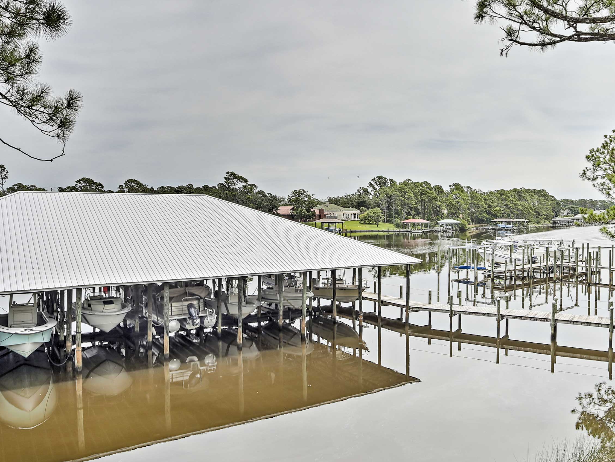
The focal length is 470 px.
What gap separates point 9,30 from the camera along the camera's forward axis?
457 centimetres

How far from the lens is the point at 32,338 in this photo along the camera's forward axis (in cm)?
1329

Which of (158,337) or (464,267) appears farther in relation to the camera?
(464,267)

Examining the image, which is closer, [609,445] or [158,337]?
[609,445]

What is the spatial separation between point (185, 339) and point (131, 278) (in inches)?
181

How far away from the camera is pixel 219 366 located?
45.5ft

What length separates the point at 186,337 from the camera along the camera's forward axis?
17.2 meters

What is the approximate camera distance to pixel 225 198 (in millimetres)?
63718

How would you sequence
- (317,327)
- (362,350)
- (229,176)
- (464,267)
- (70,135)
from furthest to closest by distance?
(229,176)
(464,267)
(317,327)
(362,350)
(70,135)

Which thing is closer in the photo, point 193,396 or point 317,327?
point 193,396

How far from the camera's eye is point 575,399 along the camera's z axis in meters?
10.2

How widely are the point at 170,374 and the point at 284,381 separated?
3151mm

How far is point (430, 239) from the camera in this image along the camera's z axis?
220 ft

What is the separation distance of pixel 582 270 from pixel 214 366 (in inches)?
1045

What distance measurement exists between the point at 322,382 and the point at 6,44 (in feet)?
32.5

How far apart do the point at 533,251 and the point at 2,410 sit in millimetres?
29781

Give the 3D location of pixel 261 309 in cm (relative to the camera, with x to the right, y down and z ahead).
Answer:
(-172, 314, 1898)

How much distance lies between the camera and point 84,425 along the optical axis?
1006 centimetres

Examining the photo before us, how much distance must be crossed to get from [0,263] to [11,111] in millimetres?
9552

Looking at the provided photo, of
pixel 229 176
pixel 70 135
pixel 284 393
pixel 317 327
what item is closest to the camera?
pixel 70 135

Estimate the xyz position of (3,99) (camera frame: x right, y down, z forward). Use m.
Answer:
(-2.60, -1.13, 4.52)

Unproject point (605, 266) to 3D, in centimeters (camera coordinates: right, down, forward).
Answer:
(2204, 268, 3268)

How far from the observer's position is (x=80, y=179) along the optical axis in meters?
54.8
